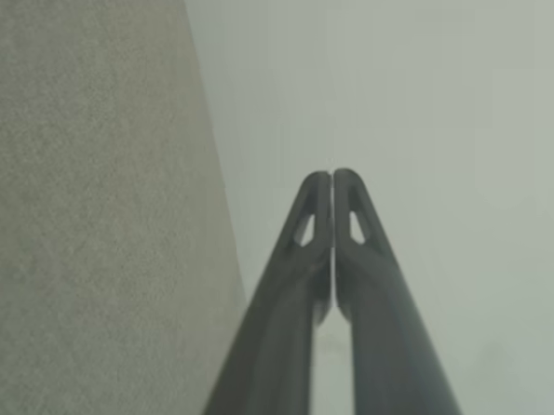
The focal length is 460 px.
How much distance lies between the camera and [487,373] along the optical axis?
0.91m

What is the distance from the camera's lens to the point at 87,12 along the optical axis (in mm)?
230

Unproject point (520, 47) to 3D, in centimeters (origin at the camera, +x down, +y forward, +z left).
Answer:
(-20.1, 52.2, -30.6)

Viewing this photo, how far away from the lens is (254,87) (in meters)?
0.62

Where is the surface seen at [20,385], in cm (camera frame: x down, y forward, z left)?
(7.1, 20.8, 10.1)

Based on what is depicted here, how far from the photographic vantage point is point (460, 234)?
2.430 feet

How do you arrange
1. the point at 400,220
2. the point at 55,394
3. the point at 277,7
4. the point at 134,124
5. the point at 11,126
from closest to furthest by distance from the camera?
the point at 11,126 → the point at 55,394 → the point at 134,124 → the point at 277,7 → the point at 400,220

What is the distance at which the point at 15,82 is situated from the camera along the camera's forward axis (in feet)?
0.62

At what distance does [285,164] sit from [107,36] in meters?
0.46

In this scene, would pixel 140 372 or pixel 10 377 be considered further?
pixel 140 372

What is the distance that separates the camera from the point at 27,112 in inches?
7.76

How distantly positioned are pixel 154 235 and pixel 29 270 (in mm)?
107

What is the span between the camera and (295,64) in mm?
588

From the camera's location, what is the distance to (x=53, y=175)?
0.21 m

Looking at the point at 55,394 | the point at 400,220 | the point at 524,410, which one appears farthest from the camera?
the point at 524,410

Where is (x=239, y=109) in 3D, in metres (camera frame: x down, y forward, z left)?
(-0.137, 0.646, 0.052)

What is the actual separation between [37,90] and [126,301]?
0.13m

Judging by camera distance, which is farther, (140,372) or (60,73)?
(140,372)

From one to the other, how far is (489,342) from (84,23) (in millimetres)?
897

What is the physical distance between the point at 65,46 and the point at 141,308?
157mm

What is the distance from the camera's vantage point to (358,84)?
1.943ft

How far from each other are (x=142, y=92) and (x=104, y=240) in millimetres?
93

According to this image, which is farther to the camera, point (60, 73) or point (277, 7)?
point (277, 7)
